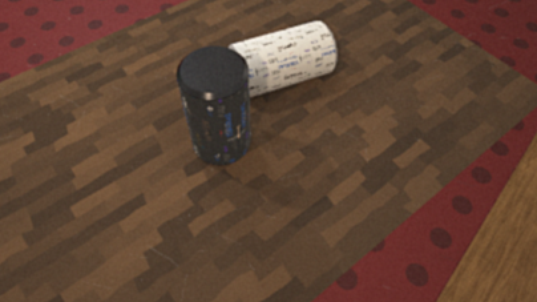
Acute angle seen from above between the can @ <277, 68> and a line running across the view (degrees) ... 23 degrees
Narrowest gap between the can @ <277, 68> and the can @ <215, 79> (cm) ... 2.3 cm
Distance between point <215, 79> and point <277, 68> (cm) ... 12.2 cm
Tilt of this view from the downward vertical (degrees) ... 32 degrees
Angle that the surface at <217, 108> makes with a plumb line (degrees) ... 0 degrees
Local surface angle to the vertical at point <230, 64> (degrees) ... 90 degrees
